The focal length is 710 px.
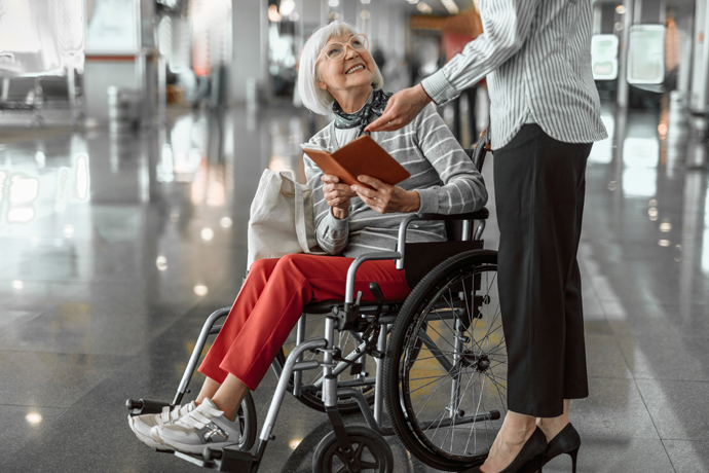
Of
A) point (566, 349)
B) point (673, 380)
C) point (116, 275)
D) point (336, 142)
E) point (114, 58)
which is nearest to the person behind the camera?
point (566, 349)

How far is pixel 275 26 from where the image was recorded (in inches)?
1103

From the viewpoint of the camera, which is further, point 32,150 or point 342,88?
point 32,150

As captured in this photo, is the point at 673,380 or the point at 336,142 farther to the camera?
the point at 673,380

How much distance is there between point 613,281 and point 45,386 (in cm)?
282

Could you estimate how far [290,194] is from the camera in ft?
6.71

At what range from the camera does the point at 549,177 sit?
1.60 meters

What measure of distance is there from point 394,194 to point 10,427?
4.62ft

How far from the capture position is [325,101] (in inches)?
82.7

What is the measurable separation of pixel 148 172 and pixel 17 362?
539 centimetres

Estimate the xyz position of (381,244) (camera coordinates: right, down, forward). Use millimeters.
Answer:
(77, 22, 2012)

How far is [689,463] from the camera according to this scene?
77.1 inches

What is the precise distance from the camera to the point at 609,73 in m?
23.0

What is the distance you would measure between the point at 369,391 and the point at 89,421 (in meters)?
0.88

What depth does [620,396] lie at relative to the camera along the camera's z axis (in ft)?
7.97

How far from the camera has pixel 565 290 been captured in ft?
5.71

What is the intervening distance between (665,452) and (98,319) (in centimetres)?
237

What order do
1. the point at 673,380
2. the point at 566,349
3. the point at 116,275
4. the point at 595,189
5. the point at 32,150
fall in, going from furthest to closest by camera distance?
1. the point at 32,150
2. the point at 595,189
3. the point at 116,275
4. the point at 673,380
5. the point at 566,349

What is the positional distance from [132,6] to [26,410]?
12.9 m

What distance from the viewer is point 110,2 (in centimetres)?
1375

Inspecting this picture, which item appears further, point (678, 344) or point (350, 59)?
point (678, 344)

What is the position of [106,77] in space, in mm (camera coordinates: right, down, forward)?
(-4852, -3104, 13977)

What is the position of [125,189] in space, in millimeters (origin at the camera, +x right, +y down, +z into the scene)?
(-2136, -437, 6680)
